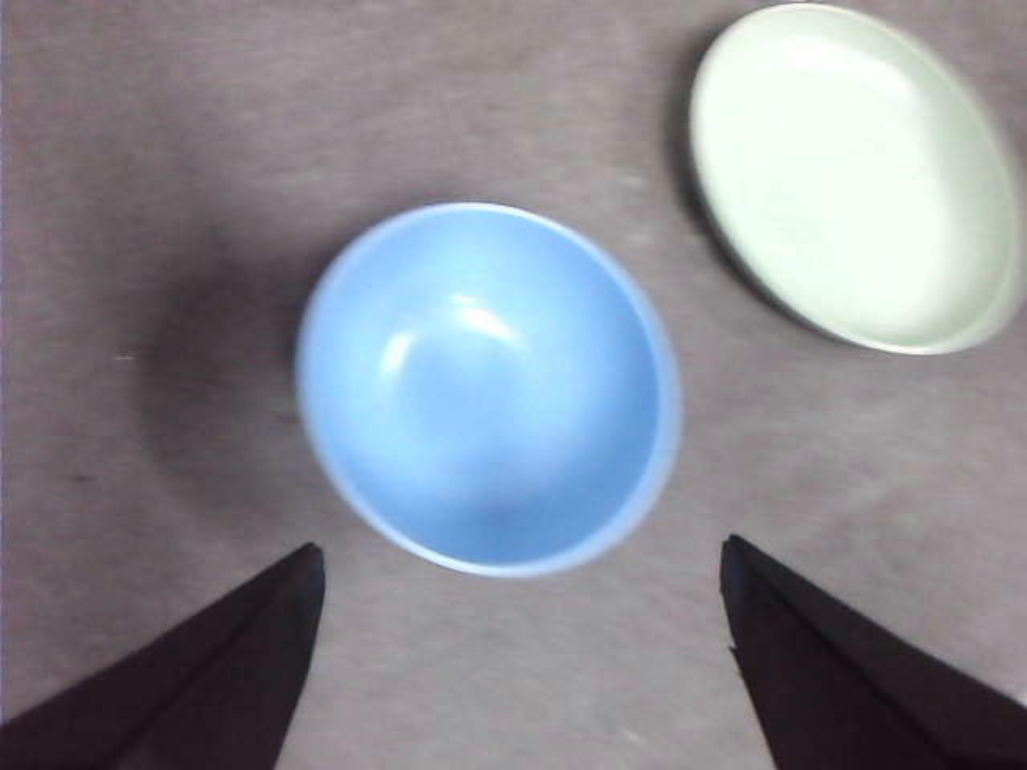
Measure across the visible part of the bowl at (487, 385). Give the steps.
Real size ≈ 13.7 cm
Edge pixels: (488, 204), (488, 575)
Size in pixels = 575 − 204 = 371 px
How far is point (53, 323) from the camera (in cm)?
27.6
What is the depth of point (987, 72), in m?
0.46
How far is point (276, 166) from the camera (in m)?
0.32
